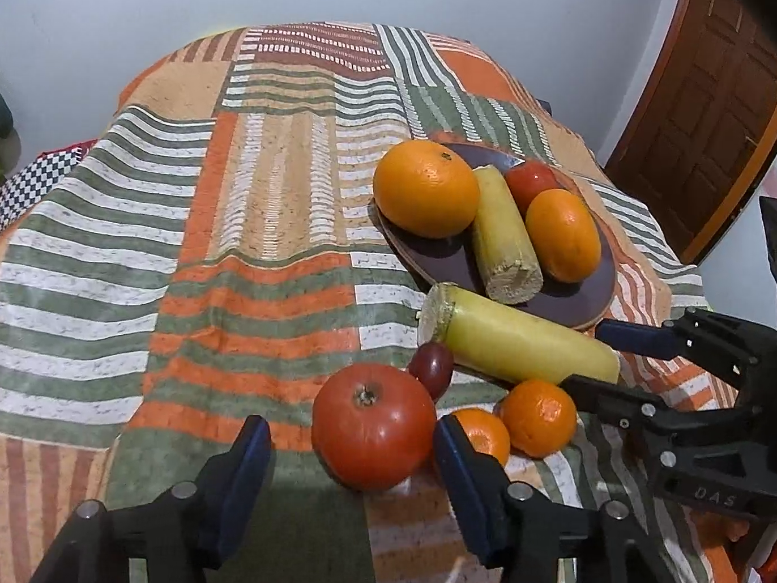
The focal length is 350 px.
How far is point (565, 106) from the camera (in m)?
1.266
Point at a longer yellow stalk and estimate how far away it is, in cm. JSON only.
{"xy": [517, 343], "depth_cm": 14.9}
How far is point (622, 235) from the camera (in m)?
0.264
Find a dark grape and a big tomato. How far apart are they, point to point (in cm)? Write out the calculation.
Dark grape: at (432, 368), depth ≈ 14.7 cm
Big tomato: at (373, 425), depth ≈ 11.4 cm
Offset across the image ≈ 3.2 cm
Depth offset = 14.7 − 11.4 = 3.3 cm
Straight-line distance = √(offset across the image² + depth offset²) = √(3.2² + 3.3²) = 4.6 cm
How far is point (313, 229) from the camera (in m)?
0.210
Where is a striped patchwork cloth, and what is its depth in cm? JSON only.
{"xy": [240, 286], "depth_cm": 18.3}
